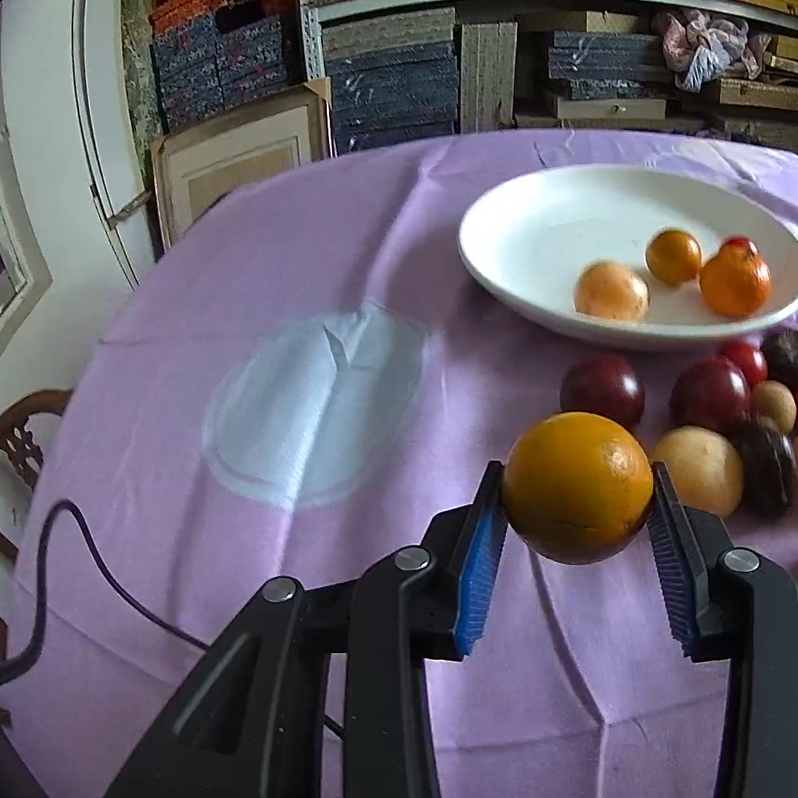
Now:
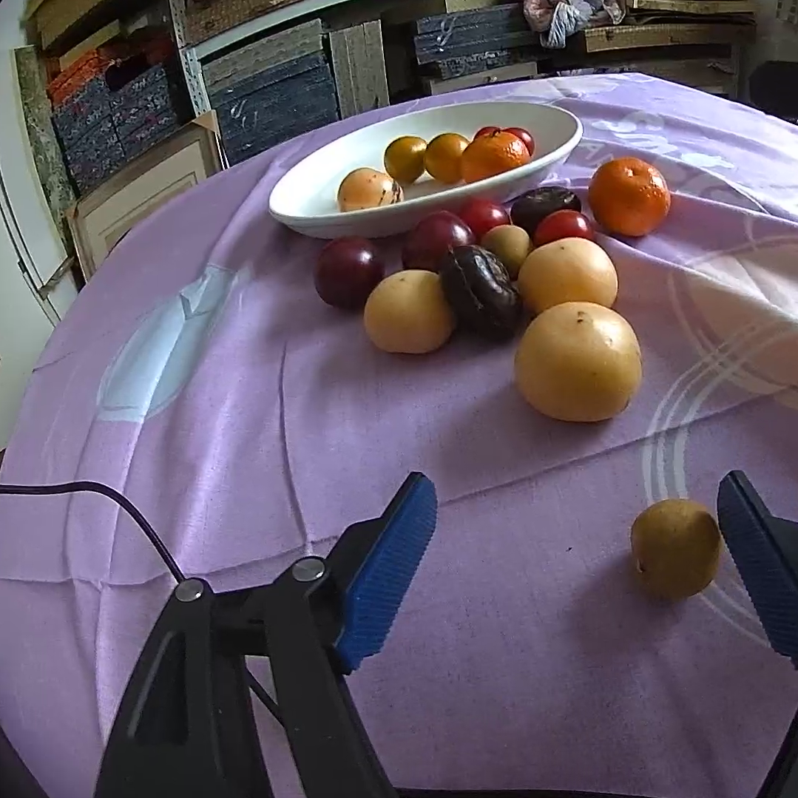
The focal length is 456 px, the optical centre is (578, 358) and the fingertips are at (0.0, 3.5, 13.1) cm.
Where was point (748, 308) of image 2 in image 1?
out of view
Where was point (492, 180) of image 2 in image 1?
[760, 322]
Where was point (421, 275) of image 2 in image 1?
[721, 446]
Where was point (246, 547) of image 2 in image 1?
[510, 724]
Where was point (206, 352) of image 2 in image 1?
[404, 451]
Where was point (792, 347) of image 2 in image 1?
out of view
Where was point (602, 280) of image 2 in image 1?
out of view
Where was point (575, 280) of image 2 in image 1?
out of view
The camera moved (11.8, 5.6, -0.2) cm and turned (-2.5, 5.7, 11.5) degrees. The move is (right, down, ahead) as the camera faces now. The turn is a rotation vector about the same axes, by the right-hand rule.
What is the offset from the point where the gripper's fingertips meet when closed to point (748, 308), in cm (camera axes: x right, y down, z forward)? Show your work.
Same point in image 1: out of view, so can't triangulate
Estimated depth ≈ 18.4 cm
Right of the camera ≈ 7.3 cm
Down from the camera ≈ -2.1 cm
From the fingertips = (right, down, depth) − fingertips = (7.3, -2.1, 18.4) − (0.0, 3.5, 13.1) = (7.3, -5.6, 5.3) cm
Between the fingers? no
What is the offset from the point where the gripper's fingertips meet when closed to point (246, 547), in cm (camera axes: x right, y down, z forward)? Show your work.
Same point in image 1: (510, 724)
Lens distortion: too large to triangulate
Estimated depth ≈ 12.9 cm
Right of the camera ≈ -12.7 cm
Down from the camera ≈ 7.3 cm
From the fingertips = (right, down, depth) − fingertips = (-12.7, 7.3, 12.9) − (0.0, 3.5, 13.1) = (-12.7, 3.8, -0.2) cm
Between the fingers? no
